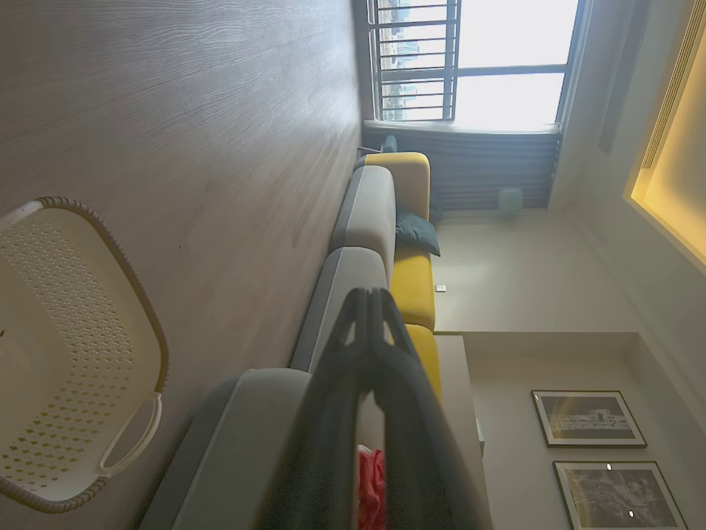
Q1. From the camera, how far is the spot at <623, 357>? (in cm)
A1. 250.8

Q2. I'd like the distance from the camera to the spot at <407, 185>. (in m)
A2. 3.072

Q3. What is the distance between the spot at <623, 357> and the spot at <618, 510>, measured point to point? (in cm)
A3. 111.8

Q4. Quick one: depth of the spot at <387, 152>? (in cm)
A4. 335.1

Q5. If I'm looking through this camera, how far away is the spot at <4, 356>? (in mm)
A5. 446

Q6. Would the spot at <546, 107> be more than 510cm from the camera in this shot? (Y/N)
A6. N

